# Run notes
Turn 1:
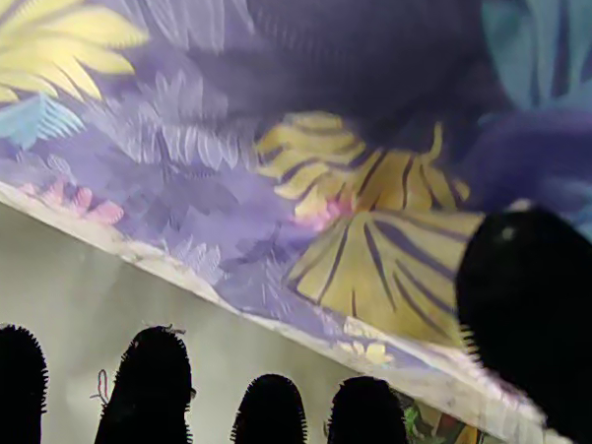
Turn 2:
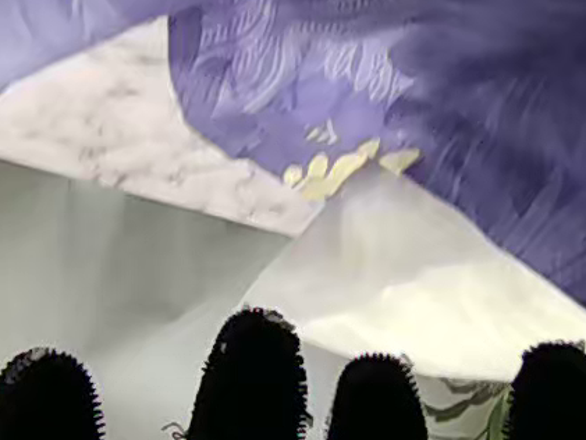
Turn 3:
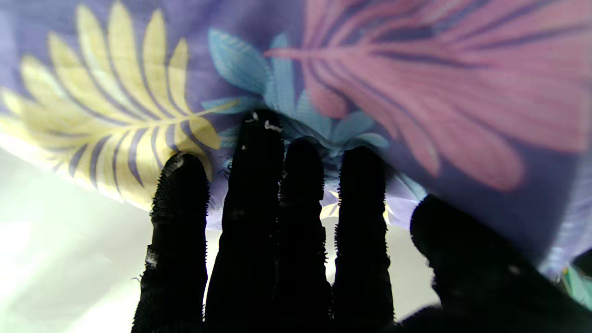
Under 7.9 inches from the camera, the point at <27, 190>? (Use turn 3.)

No

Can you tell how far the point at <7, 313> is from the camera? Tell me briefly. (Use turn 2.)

Roughly 23.5 inches from the viewpoint.

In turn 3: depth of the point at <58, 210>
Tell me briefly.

19.9 inches.

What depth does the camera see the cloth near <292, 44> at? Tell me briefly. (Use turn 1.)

Estimated at 5.4 inches.

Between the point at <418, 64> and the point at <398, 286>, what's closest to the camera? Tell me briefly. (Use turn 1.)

The point at <418, 64> is closer.

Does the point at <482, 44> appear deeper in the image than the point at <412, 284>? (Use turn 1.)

No

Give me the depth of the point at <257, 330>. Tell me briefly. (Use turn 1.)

It's roughly 29.6 inches from the lens.

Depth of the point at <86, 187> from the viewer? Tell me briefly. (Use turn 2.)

It's roughly 26.2 inches from the lens.

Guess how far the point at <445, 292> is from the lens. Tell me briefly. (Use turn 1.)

Somewhere near 5.7 inches.

